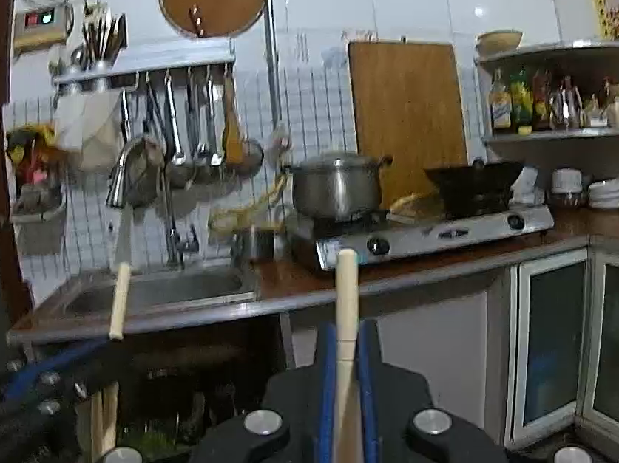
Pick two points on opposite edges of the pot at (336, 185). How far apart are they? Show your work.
Real size ≈ 23.6 cm
Edge pixels: (292, 182), (380, 191)
Size in the image = √((380 - 292)² + (191 - 182)²) = 88 px
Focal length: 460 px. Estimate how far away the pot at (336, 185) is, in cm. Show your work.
Distance = focal length × real size / size in the image = 460 × 23.6 / 88 = 123.4 cm
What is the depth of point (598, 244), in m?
1.155
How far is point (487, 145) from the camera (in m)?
1.729
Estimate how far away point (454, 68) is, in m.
1.640
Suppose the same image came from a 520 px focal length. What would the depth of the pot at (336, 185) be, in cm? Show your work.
Distance = focal length × real size / size in the image = 520 × 23.6 / 88 = 139.5 cm
